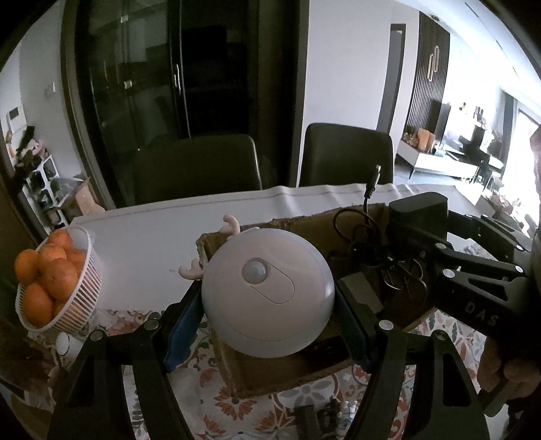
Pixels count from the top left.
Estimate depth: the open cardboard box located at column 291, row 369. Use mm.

220 mm

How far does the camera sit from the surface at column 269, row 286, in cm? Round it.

9 cm

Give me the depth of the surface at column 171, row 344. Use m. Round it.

0.07 m

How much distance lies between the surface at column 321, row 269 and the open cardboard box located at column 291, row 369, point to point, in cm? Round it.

20 cm

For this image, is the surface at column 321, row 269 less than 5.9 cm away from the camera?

nope

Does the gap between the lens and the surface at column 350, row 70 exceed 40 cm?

yep

